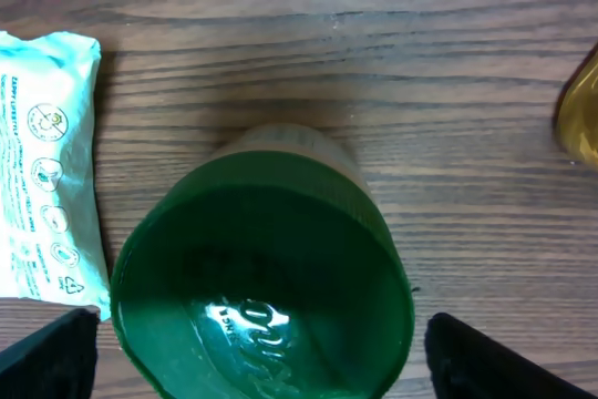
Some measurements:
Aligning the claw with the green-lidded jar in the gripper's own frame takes 0.1 centimeters left and 2.1 centimeters up.
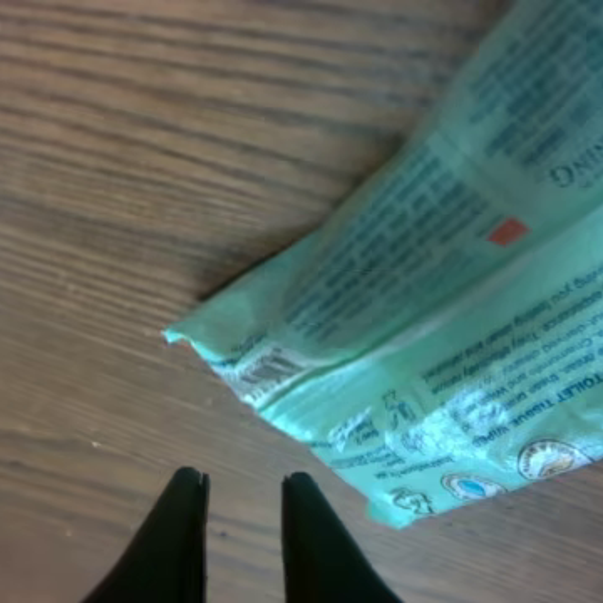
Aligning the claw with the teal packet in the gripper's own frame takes 4.2 centimeters right and 2.1 centimeters up.
